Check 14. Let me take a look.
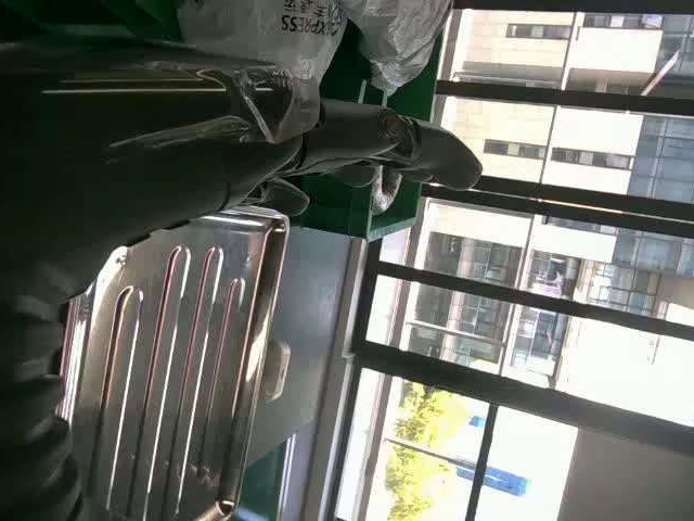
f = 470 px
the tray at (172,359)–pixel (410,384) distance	7.1 feet.
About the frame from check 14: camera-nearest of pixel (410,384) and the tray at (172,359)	The tray at (172,359).
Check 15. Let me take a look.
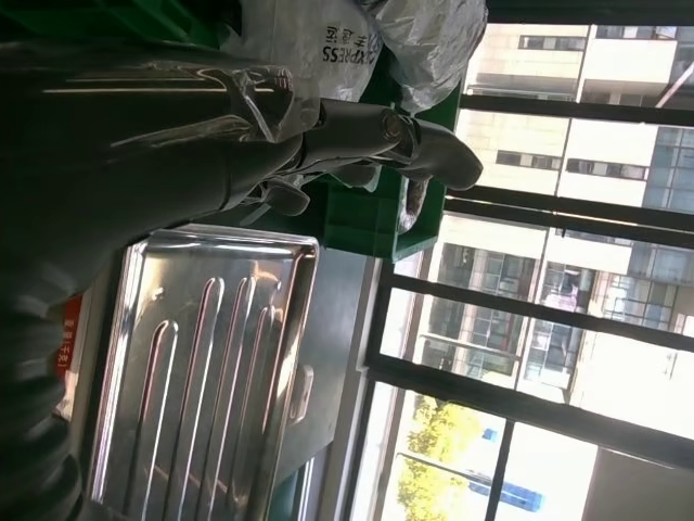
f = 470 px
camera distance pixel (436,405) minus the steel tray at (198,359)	6.6 feet.
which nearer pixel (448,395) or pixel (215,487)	Pixel (215,487).
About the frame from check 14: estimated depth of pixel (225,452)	1.4 feet.
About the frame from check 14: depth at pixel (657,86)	6.4 feet.
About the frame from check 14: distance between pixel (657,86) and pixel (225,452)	7.6 feet.
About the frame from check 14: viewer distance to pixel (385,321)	7.7 feet.
